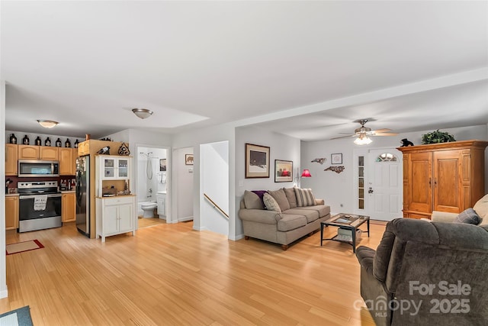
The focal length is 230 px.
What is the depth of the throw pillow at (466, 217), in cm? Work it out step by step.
Edges: (456, 217), (481, 220)
Real size ≈ 26.5 cm
Apparent size = √((481 − 456)² + (220 − 217)²) = 25 px
Depth = focal length × real size / apparent size = 230 × 26.5 / 25 = 243.8 cm
